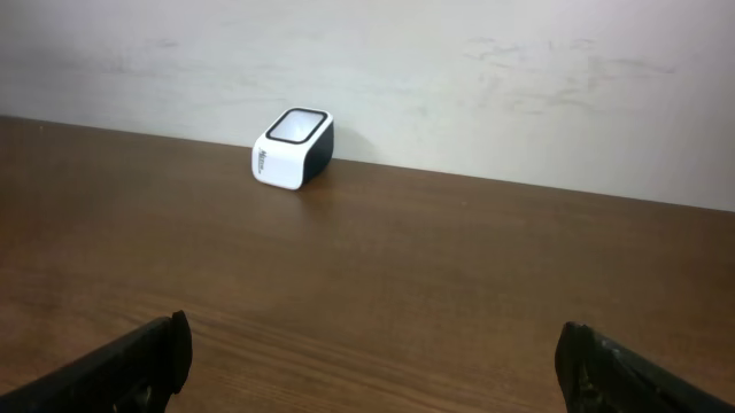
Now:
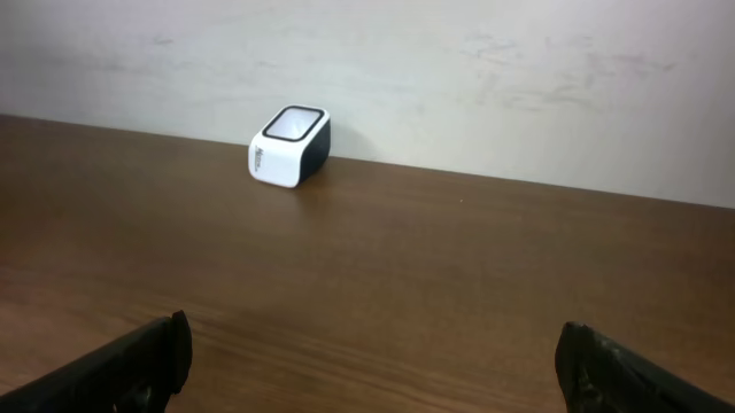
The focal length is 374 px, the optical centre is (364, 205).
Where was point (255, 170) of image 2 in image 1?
[258, 172]
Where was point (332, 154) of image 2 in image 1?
[335, 156]
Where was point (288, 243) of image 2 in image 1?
[291, 245]
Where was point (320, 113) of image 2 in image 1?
[324, 115]
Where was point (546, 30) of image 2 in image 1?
[548, 34]
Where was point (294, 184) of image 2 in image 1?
[297, 186]
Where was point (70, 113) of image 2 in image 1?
[74, 114]
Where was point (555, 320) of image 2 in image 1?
[556, 323]
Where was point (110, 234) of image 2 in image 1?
[114, 235]
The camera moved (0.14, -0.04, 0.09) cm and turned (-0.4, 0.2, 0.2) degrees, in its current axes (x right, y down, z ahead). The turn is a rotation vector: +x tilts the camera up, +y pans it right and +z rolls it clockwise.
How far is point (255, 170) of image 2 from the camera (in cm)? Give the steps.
In image 1: (258, 172)
Lens distortion: small
Corrected for the turn = (258, 172) rotated by (0.4, -0.2, -0.2) degrees = (256, 170)
Shift in x = 256 − 255 = 1 px, too small to triangulate
Depth ≈ 55.4 cm
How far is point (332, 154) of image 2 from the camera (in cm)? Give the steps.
In image 1: (335, 156)
Lens distortion: small
Corrected for the turn = (335, 156) rotated by (0.4, -0.2, -0.2) degrees = (333, 153)
Shift in x = 333 − 332 = 1 px, too small to triangulate
Depth ≈ 66.0 cm
